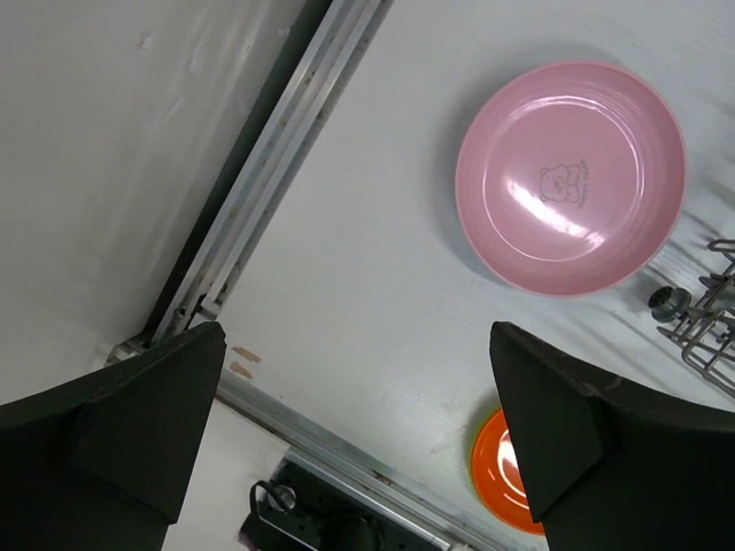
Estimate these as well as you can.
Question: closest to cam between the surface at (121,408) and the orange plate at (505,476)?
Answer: the surface at (121,408)

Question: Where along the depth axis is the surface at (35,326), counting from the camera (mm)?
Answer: roughly 325 mm

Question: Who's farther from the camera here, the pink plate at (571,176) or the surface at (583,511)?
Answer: the pink plate at (571,176)

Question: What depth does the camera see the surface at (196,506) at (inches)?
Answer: roughly 18.9 in

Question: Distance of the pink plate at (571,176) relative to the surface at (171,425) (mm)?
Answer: roughly 402 mm

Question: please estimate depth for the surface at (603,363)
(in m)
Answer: roughly 0.434 m

